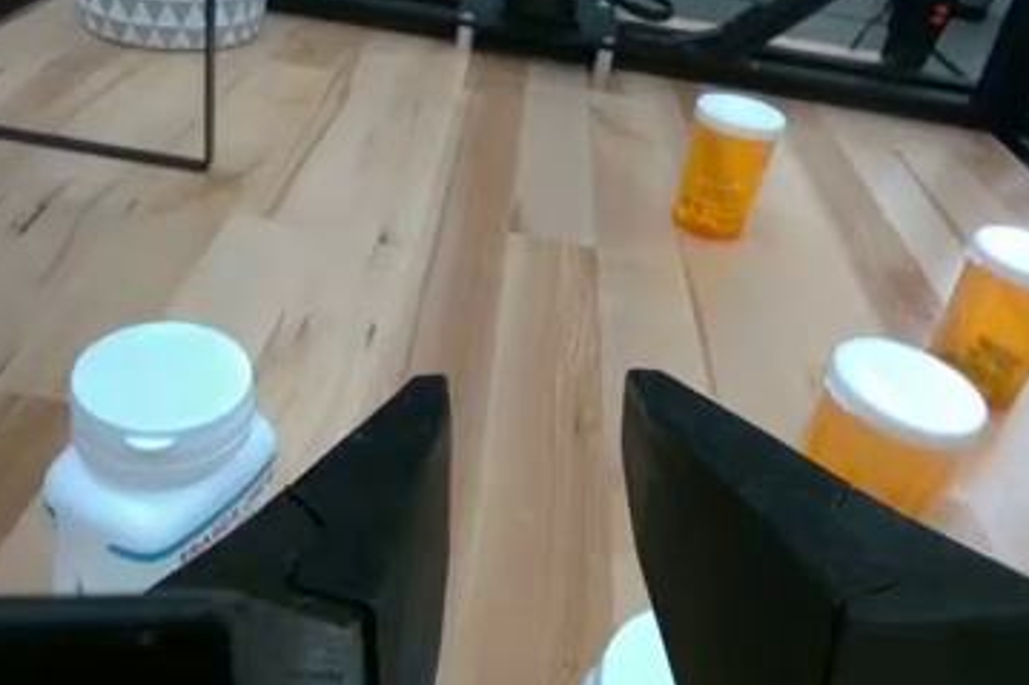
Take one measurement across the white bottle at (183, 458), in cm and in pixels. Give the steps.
True size ≈ 4.7 cm
Edges: (61, 458), (273, 458)
Size in pixels = 273 − 61 = 212 px
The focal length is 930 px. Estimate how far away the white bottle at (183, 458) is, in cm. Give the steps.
Depth = focal length × true size / size in pixels = 930 × 4.7 / 212 = 20.6 cm
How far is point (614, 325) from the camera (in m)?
0.406
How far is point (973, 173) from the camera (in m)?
0.634
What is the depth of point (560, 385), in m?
0.364
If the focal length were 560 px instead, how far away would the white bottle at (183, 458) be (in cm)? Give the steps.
Depth = focal length × true size / size in pixels = 560 × 4.7 / 212 = 12.4 cm
